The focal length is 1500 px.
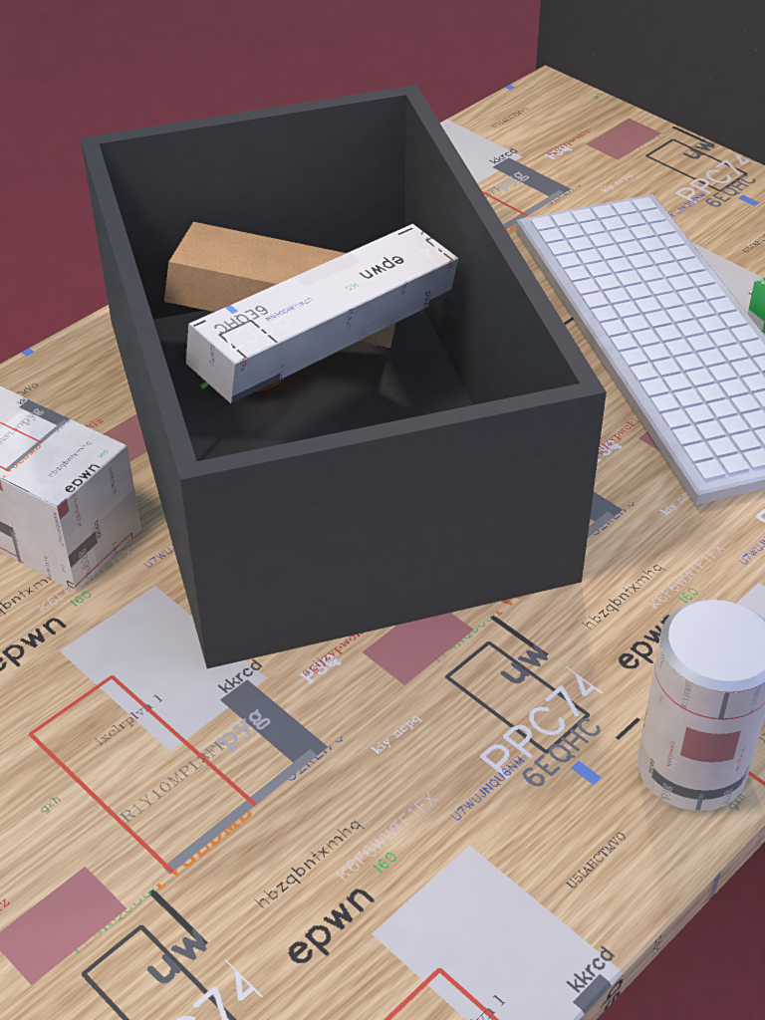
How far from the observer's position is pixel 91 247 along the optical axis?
2544 mm

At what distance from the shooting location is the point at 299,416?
1.141m

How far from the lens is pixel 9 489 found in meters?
0.983

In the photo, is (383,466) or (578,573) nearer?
(383,466)

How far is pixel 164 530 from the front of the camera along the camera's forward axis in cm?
106.1

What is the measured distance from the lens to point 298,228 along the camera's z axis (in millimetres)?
1206

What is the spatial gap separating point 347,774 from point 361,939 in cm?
11.1

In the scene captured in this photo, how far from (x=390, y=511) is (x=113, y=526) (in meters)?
0.218

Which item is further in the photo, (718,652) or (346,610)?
(346,610)

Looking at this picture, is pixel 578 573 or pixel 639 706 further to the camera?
pixel 578 573

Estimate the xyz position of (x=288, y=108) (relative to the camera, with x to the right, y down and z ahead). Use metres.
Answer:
(-0.071, -0.304, 1.138)

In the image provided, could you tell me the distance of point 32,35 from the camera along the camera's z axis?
3069 mm

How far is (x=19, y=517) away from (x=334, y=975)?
1.228ft

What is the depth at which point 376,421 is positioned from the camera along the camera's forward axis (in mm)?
1136

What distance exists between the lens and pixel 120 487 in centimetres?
101.6

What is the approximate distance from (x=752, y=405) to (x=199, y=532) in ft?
1.516

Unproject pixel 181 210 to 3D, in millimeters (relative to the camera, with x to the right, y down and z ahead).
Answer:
(-155, -232, 1163)
